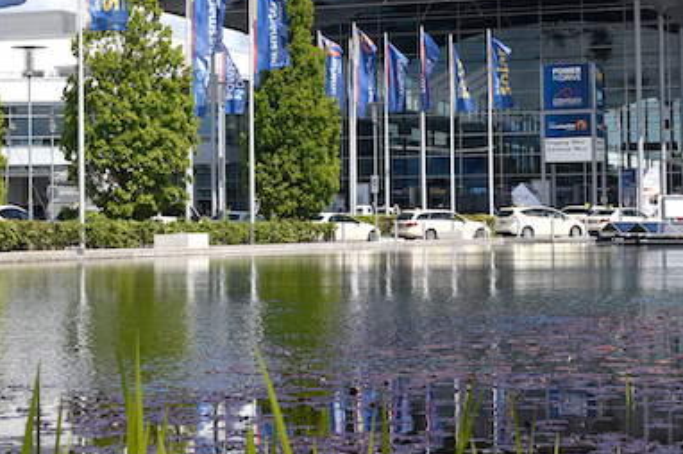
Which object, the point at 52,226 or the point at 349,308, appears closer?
the point at 349,308

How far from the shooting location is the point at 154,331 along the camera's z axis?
1387cm

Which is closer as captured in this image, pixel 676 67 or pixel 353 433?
pixel 353 433

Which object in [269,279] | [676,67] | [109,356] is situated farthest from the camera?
[676,67]

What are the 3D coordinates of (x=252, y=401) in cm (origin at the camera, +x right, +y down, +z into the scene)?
(-54, 106, 853)

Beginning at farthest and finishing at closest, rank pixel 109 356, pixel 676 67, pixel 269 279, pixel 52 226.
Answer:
pixel 676 67, pixel 52 226, pixel 269 279, pixel 109 356

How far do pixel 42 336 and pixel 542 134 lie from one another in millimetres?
69182

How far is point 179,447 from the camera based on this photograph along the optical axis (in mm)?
6664

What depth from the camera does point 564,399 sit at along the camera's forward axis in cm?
871

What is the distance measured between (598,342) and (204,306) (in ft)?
21.6

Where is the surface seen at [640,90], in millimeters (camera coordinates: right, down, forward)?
(16104, -7417, 76039)

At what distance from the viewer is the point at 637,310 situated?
16.8 meters

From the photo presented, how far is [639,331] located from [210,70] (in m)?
34.9

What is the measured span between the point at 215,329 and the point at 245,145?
142 ft

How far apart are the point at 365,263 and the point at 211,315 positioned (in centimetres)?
1954

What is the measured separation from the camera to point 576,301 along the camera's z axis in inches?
737

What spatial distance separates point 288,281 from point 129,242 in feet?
55.6

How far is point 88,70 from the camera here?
46.9m

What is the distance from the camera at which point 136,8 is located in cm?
4650

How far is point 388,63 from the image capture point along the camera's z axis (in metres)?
62.5

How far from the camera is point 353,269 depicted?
31576 millimetres

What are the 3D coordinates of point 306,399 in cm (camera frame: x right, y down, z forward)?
(-22, 108, 877)

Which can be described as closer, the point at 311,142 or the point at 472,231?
the point at 311,142
